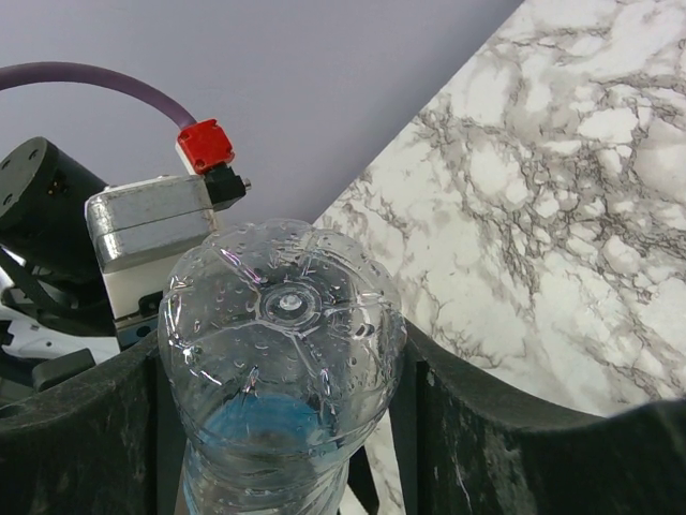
sensor-to-point at <31, 163> distance (millimetres):
213
depth to the point at <158, 456> (millimetres):
100
range to the point at <83, 137> (millimetres):
624
deeper object, the point at <456, 61> vs the point at <144, 427>:
point at <456, 61>
